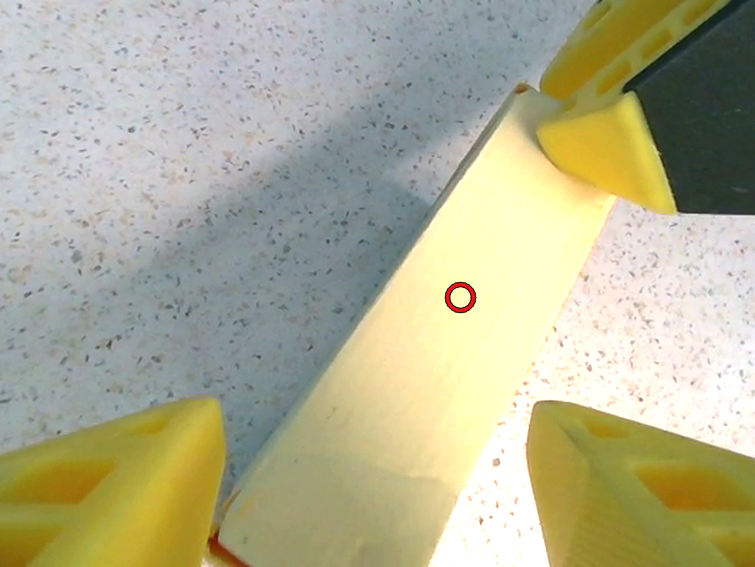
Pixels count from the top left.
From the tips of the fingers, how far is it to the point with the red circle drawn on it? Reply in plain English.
That's about 54 mm.

